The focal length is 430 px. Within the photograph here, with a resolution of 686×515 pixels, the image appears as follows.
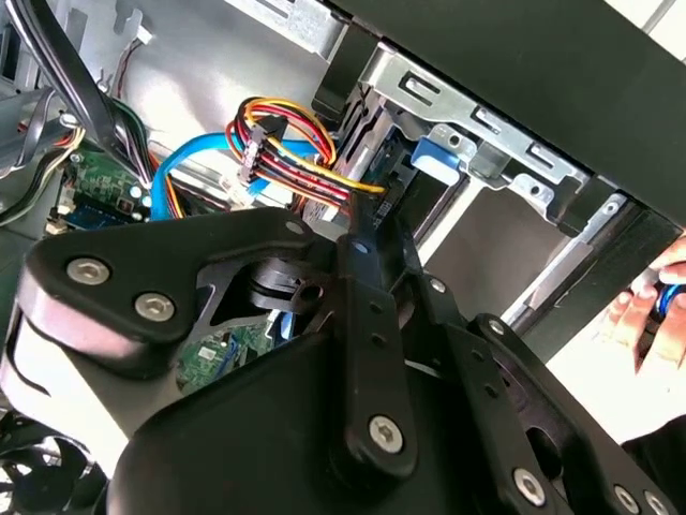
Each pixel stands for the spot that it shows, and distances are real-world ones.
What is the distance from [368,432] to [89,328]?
0.047m

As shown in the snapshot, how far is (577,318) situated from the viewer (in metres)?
0.158

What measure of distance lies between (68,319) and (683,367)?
16.31 inches

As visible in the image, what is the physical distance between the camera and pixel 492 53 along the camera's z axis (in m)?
0.114

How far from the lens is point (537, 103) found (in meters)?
0.121

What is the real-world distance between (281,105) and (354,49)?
6.1 centimetres

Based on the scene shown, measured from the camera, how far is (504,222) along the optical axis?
226mm

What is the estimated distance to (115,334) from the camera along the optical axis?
67 mm

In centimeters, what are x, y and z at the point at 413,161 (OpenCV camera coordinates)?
(2.4, -3.1, 14.2)

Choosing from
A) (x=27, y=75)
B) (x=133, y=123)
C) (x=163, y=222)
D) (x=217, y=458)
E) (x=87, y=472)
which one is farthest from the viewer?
(x=87, y=472)

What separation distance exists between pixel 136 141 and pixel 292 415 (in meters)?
0.200

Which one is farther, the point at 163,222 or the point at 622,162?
the point at 622,162

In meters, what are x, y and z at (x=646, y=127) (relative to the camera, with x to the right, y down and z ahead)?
(0.091, -0.038, 0.125)

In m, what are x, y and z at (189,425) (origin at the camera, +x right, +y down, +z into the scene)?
(-0.023, 0.025, 0.062)

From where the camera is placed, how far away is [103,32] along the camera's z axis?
0.208m

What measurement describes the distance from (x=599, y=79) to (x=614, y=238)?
5.5cm

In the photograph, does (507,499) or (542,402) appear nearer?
(507,499)

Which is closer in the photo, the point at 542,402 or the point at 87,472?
the point at 542,402

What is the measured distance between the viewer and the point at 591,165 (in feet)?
0.428

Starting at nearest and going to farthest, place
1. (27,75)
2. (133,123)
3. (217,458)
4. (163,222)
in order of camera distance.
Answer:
(217,458) → (163,222) → (133,123) → (27,75)

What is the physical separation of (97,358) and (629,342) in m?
0.391

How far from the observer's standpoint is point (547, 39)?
11.3cm

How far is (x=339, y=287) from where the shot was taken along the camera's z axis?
10.1cm
